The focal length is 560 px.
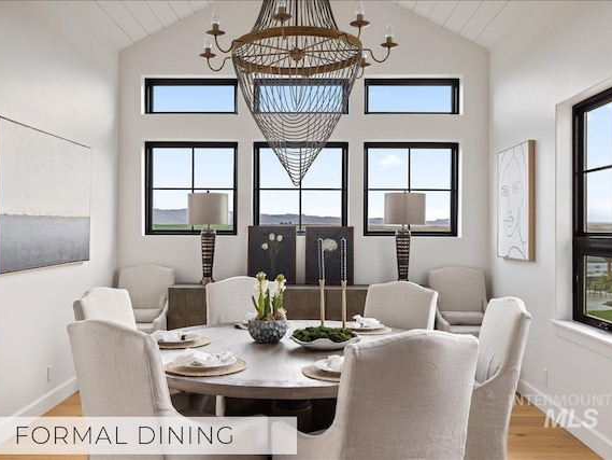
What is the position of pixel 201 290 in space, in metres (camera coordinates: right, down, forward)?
(-0.88, 0.51, 4.76)

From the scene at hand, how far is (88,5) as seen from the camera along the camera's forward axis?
417cm

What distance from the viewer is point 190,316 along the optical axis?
15.5ft

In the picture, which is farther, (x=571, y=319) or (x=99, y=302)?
(x=571, y=319)

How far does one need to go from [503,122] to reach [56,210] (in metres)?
3.57

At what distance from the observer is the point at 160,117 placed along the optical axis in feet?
16.9

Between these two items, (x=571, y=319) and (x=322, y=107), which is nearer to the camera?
(x=322, y=107)

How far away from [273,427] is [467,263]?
11.5ft

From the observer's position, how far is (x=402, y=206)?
4.63m

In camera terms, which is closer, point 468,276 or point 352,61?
point 352,61

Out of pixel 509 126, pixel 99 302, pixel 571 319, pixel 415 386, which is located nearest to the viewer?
pixel 415 386

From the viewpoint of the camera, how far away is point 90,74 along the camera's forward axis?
449 cm

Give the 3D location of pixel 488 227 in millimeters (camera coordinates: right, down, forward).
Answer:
(1647, -20, 5094)

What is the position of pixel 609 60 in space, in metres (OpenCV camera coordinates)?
(1.65, -0.92, 3.09)

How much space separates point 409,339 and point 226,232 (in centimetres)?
371

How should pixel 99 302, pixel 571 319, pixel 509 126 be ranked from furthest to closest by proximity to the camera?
pixel 509 126 > pixel 571 319 > pixel 99 302

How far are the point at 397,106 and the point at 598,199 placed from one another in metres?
2.24

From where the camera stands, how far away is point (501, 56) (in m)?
4.80

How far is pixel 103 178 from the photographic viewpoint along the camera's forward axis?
15.6 feet

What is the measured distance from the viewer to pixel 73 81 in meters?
4.17

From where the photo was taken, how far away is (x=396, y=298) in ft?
11.7

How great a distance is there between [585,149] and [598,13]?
812mm

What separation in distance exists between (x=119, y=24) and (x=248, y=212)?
192cm
